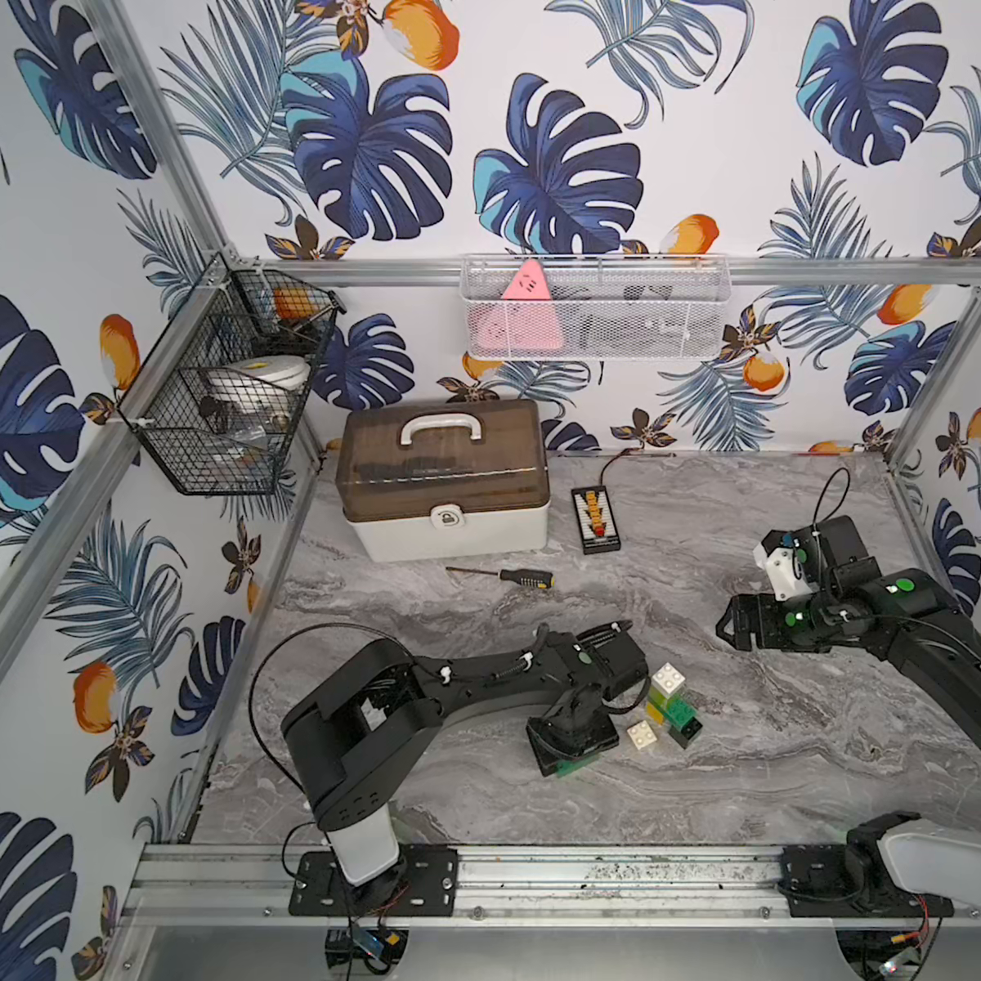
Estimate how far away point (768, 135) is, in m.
0.816
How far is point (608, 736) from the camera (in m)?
0.773
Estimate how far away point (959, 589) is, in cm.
108.0
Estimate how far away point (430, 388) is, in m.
1.150
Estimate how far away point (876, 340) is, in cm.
106.3
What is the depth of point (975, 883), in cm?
53.5
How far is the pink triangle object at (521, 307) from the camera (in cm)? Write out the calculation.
Actual span ≈ 11.8 cm
Opposite edges: (521, 266), (521, 348)
Apparent span = 348 - 266 = 82 px
Focal length ≈ 610 px
Depth = focal length * actual span / apparent span = 610 * 11.8 / 82 = 87.8 cm
